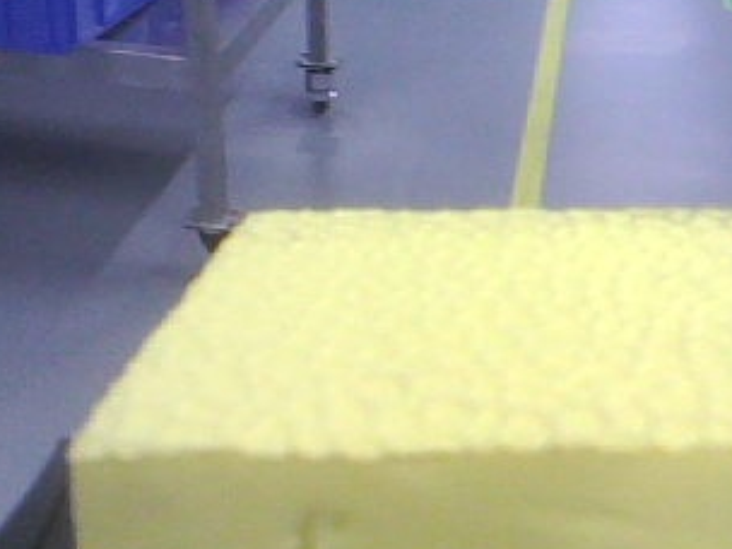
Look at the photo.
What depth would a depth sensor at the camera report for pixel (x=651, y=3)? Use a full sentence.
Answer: In this image, the depth of pixel (x=651, y=3) is roughly 316 centimeters.
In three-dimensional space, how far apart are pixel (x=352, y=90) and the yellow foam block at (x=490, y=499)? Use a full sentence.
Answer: Taking depth into account, pixel (x=352, y=90) and the yellow foam block at (x=490, y=499) are 264 centimeters apart.
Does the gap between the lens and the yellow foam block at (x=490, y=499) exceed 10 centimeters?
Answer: no
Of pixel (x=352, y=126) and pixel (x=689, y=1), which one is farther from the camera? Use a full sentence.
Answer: Of pixel (x=689, y=1) and pixel (x=352, y=126), the one with the larger depth is pixel (x=689, y=1).
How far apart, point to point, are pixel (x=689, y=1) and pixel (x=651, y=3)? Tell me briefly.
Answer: From pixel (x=689, y=1) to pixel (x=651, y=3) it is 12 centimeters.
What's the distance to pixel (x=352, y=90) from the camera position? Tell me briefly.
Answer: Pixel (x=352, y=90) sits 268 centimeters from the camera.
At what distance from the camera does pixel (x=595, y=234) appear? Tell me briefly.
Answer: The picture puts pixel (x=595, y=234) at a depth of 10 centimeters.
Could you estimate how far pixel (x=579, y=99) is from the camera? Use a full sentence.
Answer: Relative to the camera, pixel (x=579, y=99) sits at a depth of 263 centimeters.
